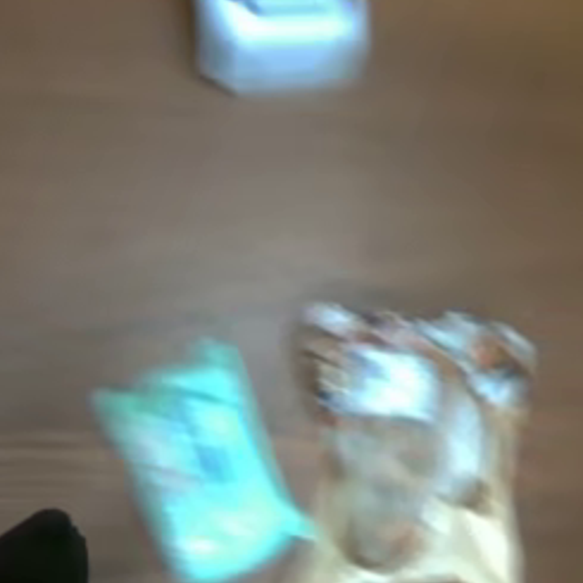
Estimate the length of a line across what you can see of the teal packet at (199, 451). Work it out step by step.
Real span: about 13.0 cm
Edges: (161, 370), (255, 568)
Span in pixels = sqrt((255 - 161)^2 + (568 - 370)^2) = 219 px
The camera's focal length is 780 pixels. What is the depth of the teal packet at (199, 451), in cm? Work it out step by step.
Distance = focal length * real span / span in pixels = 780 * 13.0 / 219 = 46.3 cm
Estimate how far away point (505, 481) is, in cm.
53.4
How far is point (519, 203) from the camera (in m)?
0.578
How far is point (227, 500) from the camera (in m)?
0.448
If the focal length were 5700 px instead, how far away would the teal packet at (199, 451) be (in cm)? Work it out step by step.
Distance = focal length * real span / span in pixels = 5700 * 13.0 / 219 = 338.4 cm
